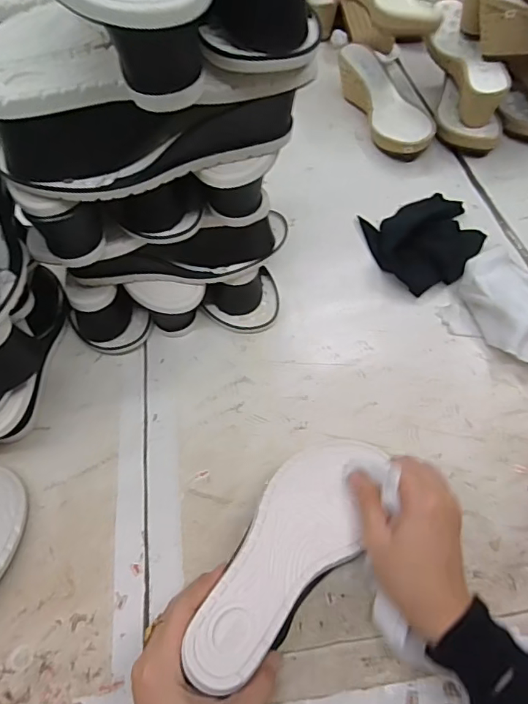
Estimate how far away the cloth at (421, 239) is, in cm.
57.3
